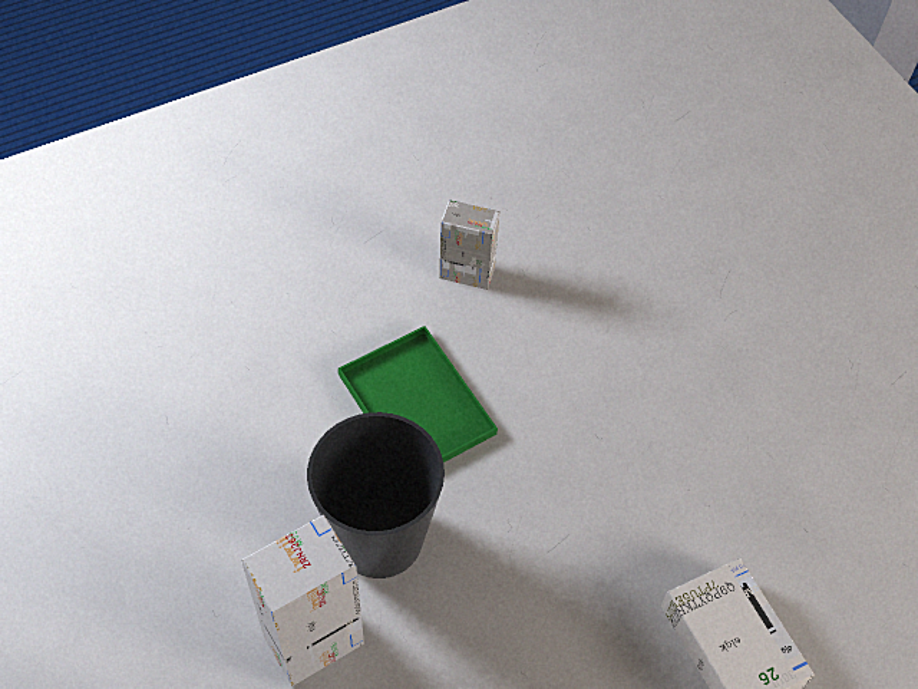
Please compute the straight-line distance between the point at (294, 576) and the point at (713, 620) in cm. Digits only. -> 30
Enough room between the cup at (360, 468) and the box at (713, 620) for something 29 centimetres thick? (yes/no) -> no
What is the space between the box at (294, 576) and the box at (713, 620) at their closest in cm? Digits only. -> 21
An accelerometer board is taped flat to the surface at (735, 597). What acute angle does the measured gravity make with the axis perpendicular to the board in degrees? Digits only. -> 0
